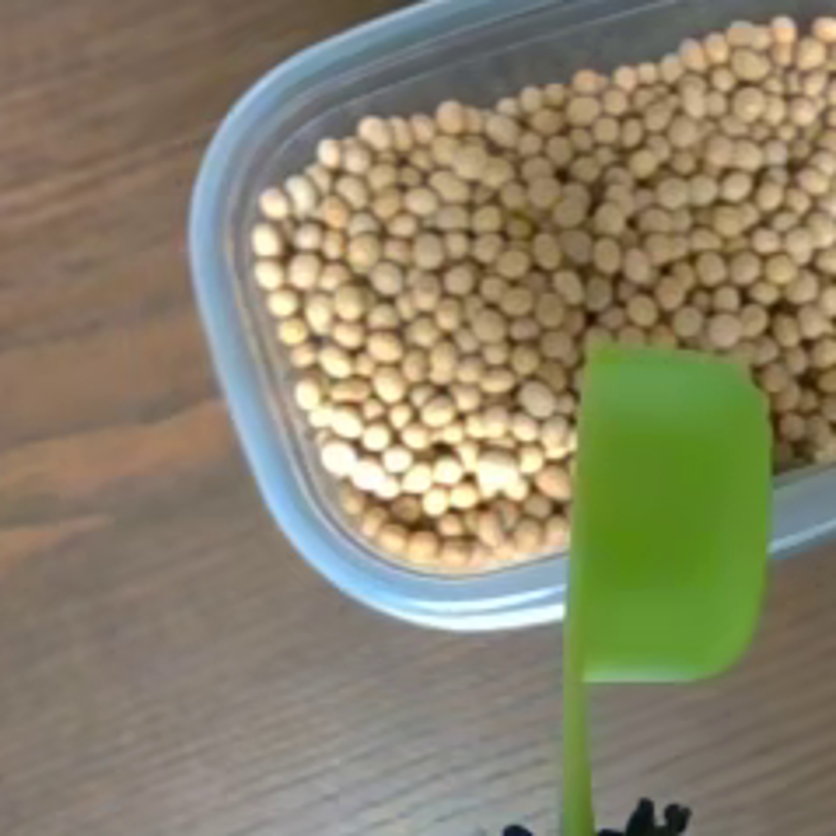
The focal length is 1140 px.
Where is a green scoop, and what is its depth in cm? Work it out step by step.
Pixel: (669, 512)
Edges: (567, 638), (742, 650)
Apparent size = √((742 - 567)² + (650 - 638)²) = 175 px
True size ≈ 2.1 cm
Distance = focal length · true size / apparent size = 1140 · 2.1 / 175 = 13.7 cm
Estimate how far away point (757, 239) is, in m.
0.237
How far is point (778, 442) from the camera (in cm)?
24.0
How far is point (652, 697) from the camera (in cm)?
28.3
